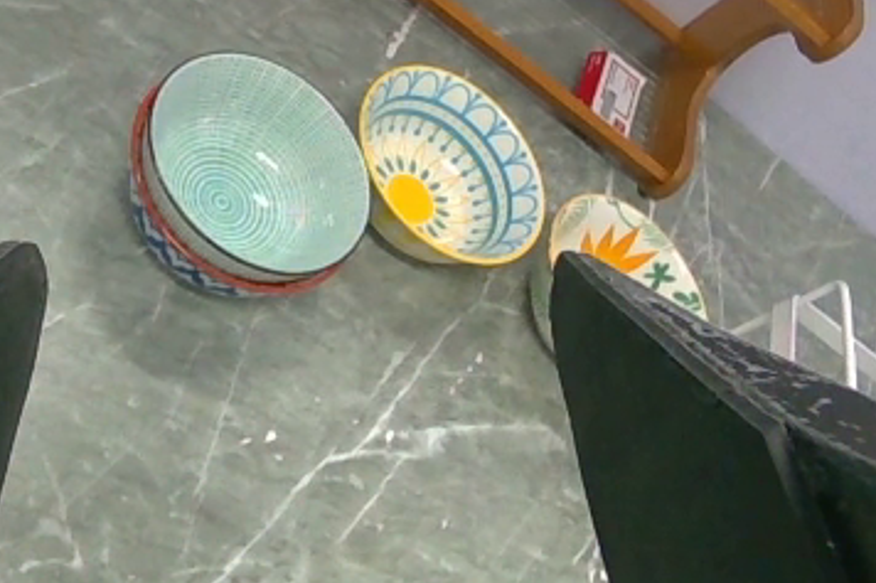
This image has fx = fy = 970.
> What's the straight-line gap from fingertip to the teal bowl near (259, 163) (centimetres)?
31.2 cm
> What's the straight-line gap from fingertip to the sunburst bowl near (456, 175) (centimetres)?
43.1 cm
